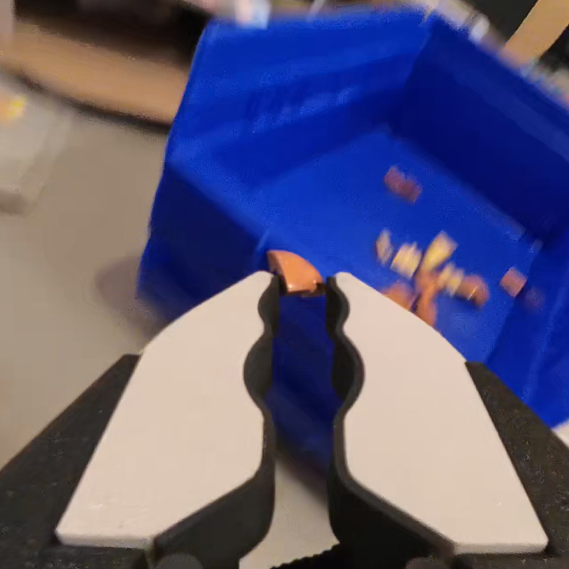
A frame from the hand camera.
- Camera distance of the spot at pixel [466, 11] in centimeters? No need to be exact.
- Around 49 cm
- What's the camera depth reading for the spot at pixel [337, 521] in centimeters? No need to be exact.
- Around 7 cm
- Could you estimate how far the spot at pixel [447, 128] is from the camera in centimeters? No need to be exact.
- Around 43 cm
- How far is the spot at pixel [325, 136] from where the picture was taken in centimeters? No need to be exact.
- Around 36 cm
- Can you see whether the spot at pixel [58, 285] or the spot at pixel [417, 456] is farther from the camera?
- The spot at pixel [58, 285]
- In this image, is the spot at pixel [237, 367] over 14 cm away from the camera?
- No
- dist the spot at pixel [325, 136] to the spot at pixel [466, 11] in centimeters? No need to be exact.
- Around 25 cm
